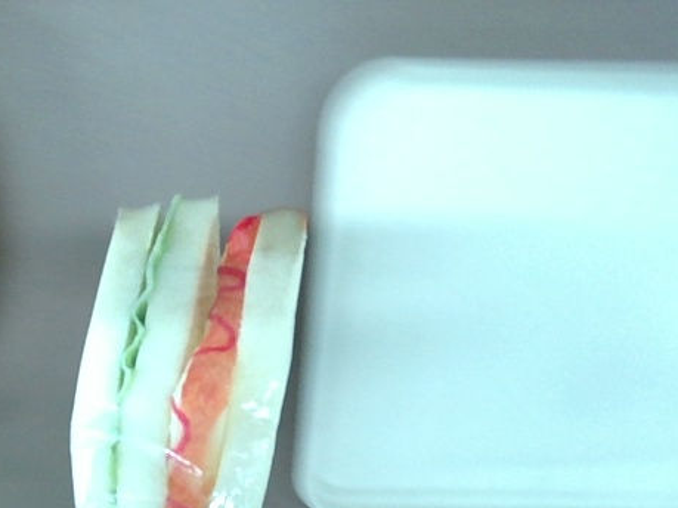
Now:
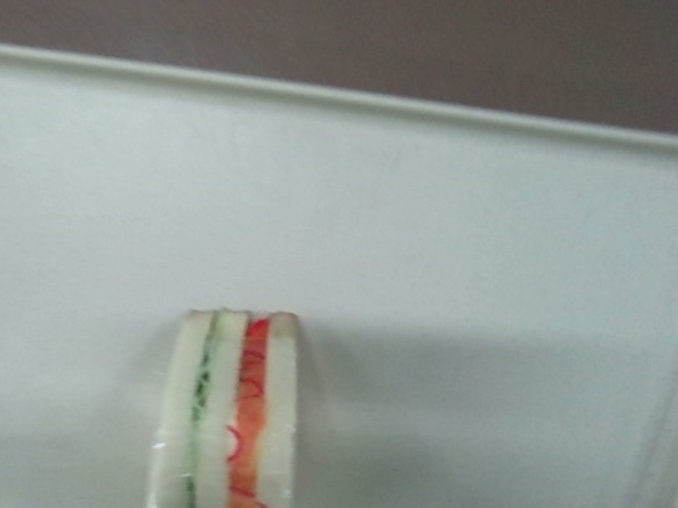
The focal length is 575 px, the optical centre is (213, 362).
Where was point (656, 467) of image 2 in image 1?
out of view
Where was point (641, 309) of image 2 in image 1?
out of view
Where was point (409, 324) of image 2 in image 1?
out of view
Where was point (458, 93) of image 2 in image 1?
out of view
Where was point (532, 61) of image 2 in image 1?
out of view
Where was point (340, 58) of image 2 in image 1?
out of view
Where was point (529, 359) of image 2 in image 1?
out of view
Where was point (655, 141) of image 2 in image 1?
out of view
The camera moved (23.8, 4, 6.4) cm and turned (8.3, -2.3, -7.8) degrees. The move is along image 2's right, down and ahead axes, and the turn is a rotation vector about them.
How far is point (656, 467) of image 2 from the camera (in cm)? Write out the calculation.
Same point in image 1: out of view, so can't triangulate
Depth by eye ≈ 24.7 cm
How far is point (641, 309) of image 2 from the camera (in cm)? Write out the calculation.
Same point in image 1: out of view, so can't triangulate
Depth by eye ≈ 23.3 cm
